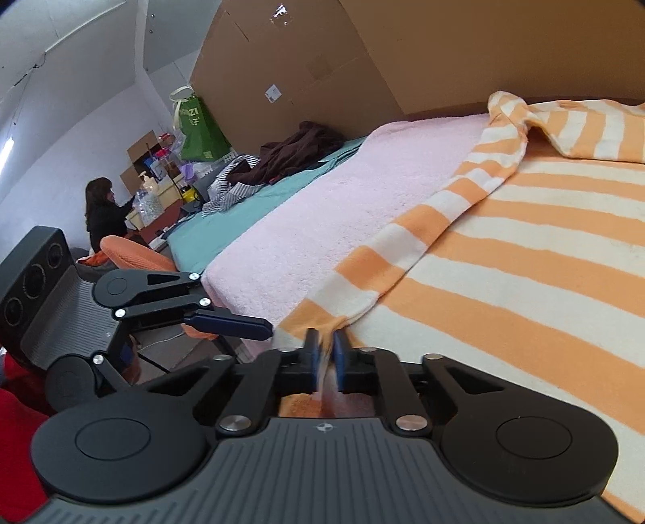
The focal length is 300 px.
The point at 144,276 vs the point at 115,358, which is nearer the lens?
point at 115,358
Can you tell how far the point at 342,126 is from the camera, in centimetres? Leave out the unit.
63.6
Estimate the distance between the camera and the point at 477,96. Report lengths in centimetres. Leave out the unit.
37.3
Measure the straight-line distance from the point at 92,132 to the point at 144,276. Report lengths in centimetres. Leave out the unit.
232.8
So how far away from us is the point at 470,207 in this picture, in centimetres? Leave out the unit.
21.2
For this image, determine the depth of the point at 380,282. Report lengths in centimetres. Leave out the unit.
16.8
